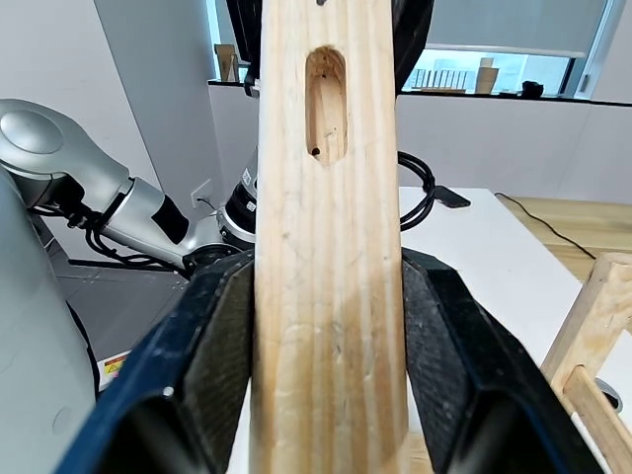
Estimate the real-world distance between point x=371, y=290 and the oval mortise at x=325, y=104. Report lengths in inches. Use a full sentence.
Going straight from point x=371, y=290 to the oval mortise at x=325, y=104 covers 2.3 inches.

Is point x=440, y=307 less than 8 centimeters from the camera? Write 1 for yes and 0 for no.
1

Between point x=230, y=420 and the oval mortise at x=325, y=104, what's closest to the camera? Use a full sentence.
Looking at point x=230, y=420 and the oval mortise at x=325, y=104, what sits nearer the lens is point x=230, y=420.

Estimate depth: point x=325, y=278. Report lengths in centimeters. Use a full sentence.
The camera sees point x=325, y=278 at a depth of 7.7 centimeters.

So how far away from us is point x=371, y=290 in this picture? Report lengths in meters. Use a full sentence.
In camera coordinates, point x=371, y=290 has a depth of 0.077 meters.

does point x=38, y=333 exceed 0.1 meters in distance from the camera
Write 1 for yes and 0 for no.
1

